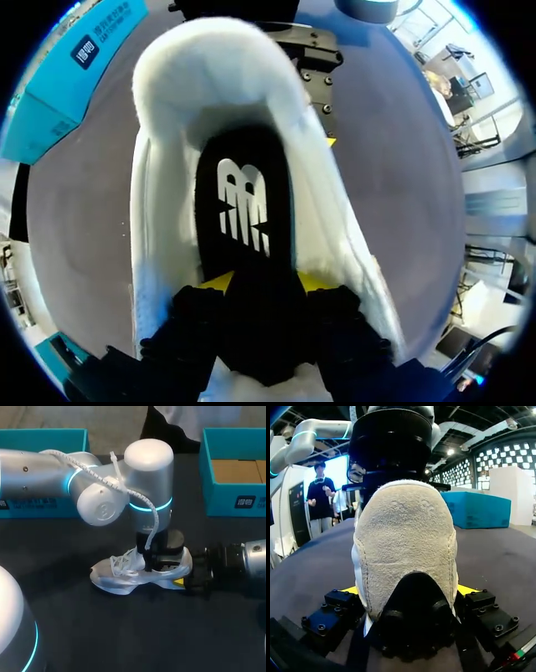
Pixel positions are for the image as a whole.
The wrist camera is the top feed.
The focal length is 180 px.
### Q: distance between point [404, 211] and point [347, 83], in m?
Roughly 0.163 m in a straight line.

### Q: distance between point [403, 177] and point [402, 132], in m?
Roughly 0.063 m in a straight line.

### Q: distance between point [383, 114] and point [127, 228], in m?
Roughly 0.309 m in a straight line.

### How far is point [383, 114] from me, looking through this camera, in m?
The depth is 0.161 m.

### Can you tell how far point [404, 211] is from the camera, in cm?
About 15.6 cm from the camera.

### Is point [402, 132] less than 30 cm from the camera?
yep

